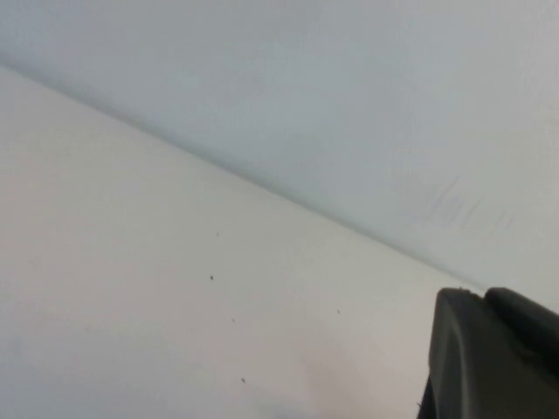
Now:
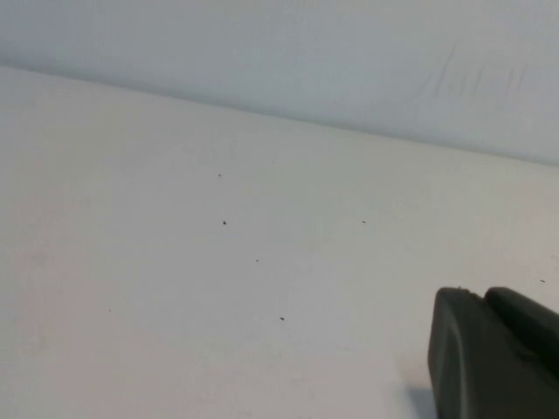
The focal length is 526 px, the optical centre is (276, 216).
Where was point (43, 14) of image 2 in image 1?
[108, 39]
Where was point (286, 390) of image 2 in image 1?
out of view
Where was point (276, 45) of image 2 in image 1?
[307, 126]
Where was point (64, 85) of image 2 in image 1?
[105, 106]
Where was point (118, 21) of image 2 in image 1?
[173, 65]
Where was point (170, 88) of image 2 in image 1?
[201, 135]
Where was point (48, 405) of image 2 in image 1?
[21, 391]
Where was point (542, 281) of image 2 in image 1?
hidden
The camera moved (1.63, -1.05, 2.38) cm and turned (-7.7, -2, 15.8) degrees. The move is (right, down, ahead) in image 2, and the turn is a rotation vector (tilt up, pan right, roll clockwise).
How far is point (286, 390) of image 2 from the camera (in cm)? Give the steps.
Same point in image 1: out of view, so can't triangulate
Depth ≈ 29.1 cm
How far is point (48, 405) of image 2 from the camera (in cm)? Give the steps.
Same point in image 1: (21, 391)
Lens distortion: small
Without the rotation = (21, 391) rotated by (7.7, 2, -15.8) degrees = (98, 370)
Disparity in x = 98 - 48 = 50 px
Pixels from centre = 98 - 276 = -178 px
Depth = (focal length × move right - pixels from centre × move ahead) / disparity = (526 × 1.63 - (-178) × 2.38) / 50 = (857.38 - (-423.64)) / 50 = 1281.02 / 50 = 25.6 cm
